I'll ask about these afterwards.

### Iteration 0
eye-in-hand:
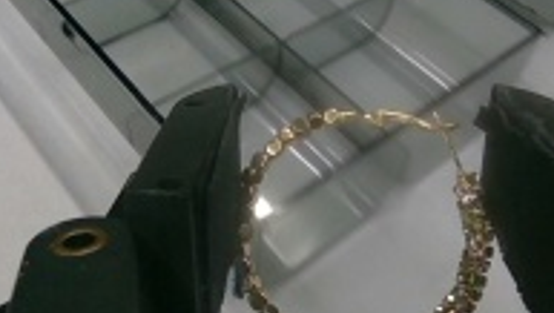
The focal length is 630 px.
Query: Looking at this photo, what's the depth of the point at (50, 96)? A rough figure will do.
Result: 228 mm
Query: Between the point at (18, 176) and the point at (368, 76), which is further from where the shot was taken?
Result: The point at (368, 76)

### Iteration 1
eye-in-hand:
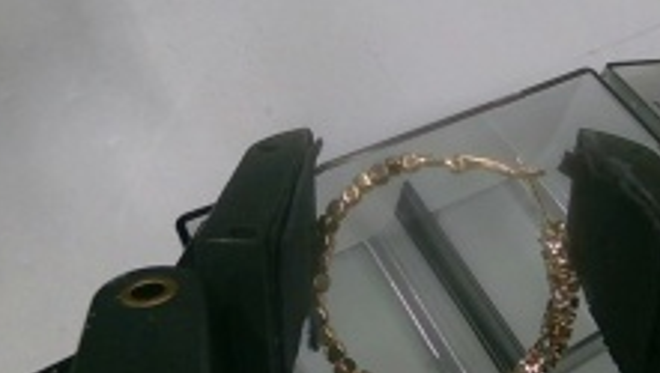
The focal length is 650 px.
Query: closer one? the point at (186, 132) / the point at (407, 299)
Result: The point at (407, 299)
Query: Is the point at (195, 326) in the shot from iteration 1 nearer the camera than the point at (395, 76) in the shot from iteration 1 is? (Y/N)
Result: Y
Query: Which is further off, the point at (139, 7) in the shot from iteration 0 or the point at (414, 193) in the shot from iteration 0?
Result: The point at (139, 7) in the shot from iteration 0
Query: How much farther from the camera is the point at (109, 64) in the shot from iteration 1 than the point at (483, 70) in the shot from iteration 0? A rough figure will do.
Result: 46 mm
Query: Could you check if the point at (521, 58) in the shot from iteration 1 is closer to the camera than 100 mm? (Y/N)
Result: N
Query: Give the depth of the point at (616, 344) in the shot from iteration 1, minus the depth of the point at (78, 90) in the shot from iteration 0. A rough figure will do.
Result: -148 mm
